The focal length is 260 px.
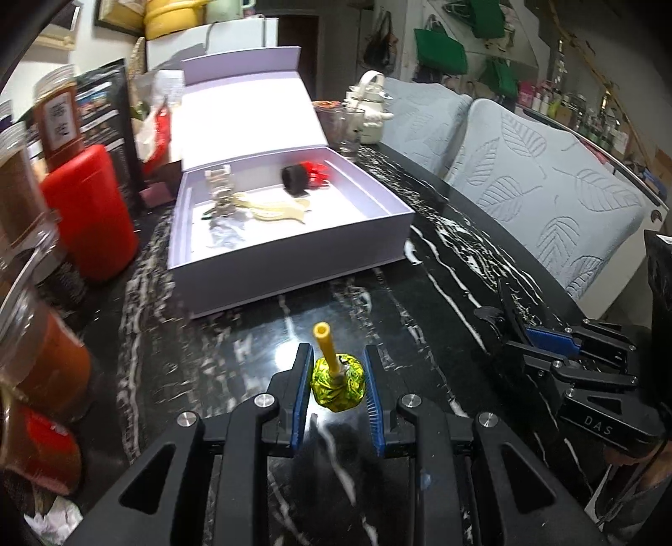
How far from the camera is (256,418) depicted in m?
0.069

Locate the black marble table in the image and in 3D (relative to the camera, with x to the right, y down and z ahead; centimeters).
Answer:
[420,319], at (7.6, 3.1, 21.7)

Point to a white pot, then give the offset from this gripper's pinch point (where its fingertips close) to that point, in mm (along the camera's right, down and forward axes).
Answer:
(372,109), offset (88, -440, 365)

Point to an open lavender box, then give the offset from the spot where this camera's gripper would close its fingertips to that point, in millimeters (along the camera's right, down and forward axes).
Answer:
[294, 261], offset (-33, -54, 80)

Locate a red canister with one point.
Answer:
[90,210]

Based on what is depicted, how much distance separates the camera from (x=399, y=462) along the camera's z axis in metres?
0.134

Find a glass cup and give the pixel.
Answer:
(347,126)

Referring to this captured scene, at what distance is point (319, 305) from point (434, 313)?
4.11 inches

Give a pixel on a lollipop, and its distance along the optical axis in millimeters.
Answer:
(337, 384), 100 millimeters

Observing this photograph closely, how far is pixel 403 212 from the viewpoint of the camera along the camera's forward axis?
0.227 meters

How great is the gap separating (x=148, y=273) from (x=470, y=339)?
1.108 feet

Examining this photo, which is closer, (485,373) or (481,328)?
(485,373)

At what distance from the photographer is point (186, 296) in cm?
18.5

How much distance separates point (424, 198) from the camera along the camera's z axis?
38.0 centimetres

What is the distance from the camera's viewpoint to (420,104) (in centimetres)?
68.3

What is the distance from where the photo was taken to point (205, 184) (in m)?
0.320

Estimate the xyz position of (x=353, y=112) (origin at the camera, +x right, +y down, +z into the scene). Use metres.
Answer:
(0.035, -0.318, 0.400)

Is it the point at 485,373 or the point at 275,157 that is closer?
the point at 485,373

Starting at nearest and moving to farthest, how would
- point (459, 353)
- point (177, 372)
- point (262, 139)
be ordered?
1. point (177, 372)
2. point (459, 353)
3. point (262, 139)

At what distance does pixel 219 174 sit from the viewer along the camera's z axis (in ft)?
0.754

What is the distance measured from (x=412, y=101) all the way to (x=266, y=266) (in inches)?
34.39

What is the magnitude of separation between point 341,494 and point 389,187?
0.411 metres

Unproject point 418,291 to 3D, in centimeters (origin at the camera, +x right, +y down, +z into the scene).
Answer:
(8.0, 0.7, 23.9)
